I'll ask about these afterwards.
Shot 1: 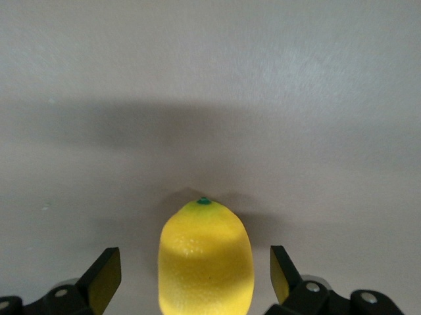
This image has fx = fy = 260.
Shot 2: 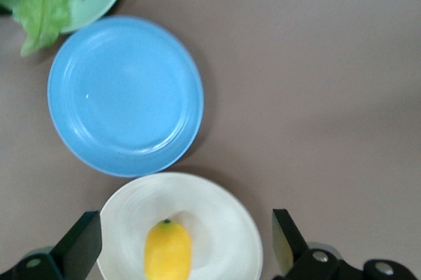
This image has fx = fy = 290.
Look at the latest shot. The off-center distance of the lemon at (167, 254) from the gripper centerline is 34 mm left.
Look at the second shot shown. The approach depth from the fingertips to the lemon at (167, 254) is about 168 mm.
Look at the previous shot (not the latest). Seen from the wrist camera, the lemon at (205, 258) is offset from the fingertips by 7 mm right.
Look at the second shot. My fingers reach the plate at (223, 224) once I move 36 mm right, 119 mm down and 209 mm forward.
